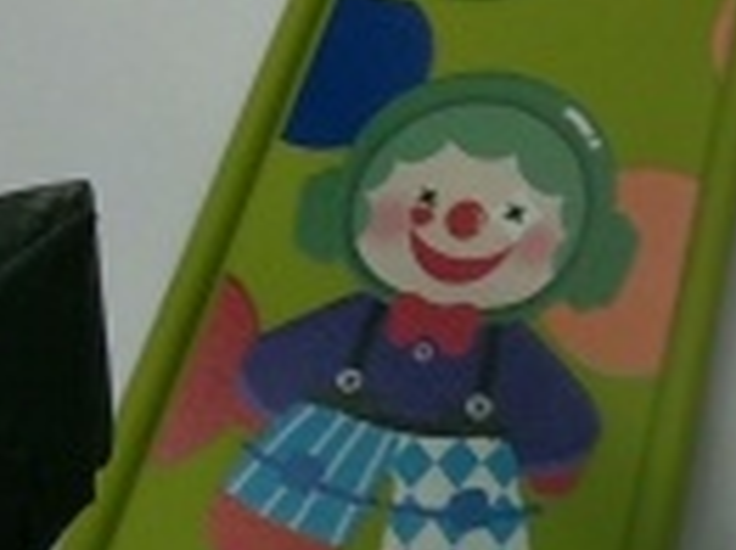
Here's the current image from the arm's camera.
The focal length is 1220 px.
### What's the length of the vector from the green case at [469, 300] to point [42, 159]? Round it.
3 in

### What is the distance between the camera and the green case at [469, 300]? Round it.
7 in

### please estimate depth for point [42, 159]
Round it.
8 in

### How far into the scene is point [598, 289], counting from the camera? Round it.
6 in

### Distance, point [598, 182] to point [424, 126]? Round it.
1 in

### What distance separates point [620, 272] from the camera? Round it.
6 in

